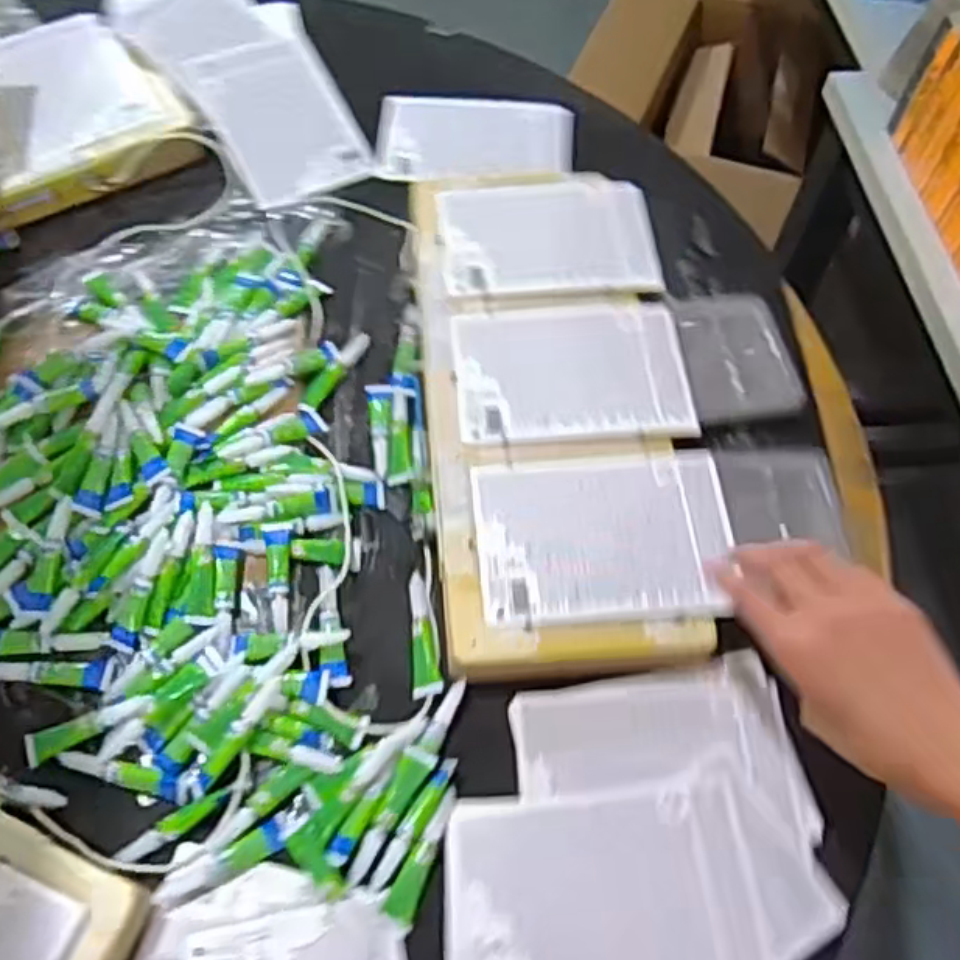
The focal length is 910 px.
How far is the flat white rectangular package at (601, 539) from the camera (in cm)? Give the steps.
Endpoints: (476, 552), (732, 531)
Physical size: about 16.9 cm
Apparent size = sqrt((732 - 476)^2 + (552 - 531)^2) = 257 px
Distance from the camera = focal length * physical size / apparent size = 910 * 16.9 / 257 = 59.8 cm
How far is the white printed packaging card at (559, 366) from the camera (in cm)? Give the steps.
Endpoints: (454, 383), (686, 371)
Physical size: about 17.1 cm
Apparent size = sqrt((686 - 454)^2 + (383 - 371)^2) = 232 px
Distance from the camera = focal length * physical size / apparent size = 910 * 17.1 / 232 = 67.1 cm
